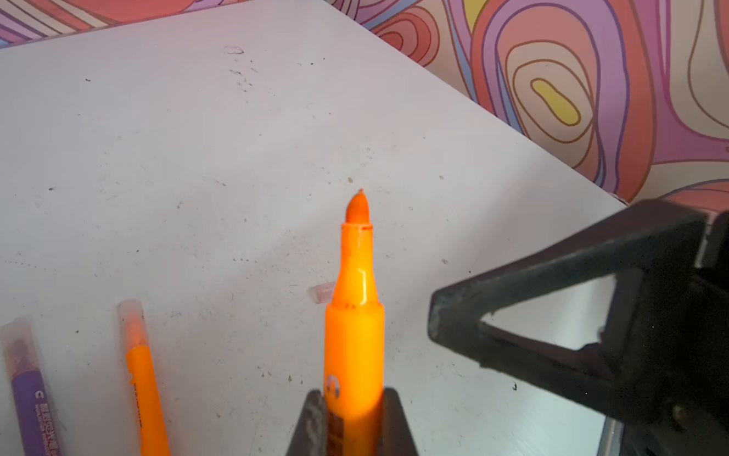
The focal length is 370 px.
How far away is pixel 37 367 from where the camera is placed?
233 mm

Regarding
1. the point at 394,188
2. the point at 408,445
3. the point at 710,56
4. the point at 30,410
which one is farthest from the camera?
the point at 710,56

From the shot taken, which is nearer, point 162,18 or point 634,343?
point 634,343

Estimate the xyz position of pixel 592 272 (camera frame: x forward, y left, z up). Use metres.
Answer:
(0.108, -0.064, -0.011)

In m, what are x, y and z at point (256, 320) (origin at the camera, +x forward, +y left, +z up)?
(0.301, 0.089, -0.070)

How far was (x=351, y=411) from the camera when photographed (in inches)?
3.48

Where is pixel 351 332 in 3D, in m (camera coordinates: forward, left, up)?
(0.089, 0.003, -0.023)

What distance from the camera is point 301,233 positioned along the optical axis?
364 millimetres

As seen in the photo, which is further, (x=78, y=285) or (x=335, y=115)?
(x=335, y=115)

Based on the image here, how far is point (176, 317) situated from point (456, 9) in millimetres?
629

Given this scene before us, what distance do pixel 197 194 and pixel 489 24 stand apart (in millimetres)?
539

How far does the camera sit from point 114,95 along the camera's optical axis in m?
0.403

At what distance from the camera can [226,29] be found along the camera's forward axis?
0.551 m

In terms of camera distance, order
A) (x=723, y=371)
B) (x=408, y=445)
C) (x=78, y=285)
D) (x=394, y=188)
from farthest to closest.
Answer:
(x=394, y=188), (x=78, y=285), (x=723, y=371), (x=408, y=445)

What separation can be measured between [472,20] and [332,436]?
0.686 metres

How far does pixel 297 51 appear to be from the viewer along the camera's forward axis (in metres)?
0.568

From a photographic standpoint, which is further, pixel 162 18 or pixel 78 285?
pixel 162 18

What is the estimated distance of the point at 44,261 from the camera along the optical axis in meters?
0.278

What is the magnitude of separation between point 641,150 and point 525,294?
60.4 centimetres

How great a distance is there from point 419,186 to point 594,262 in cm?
35.0

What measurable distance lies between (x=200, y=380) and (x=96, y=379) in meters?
0.067

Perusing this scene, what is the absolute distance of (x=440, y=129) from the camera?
54.0 cm

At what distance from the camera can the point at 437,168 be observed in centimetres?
48.2
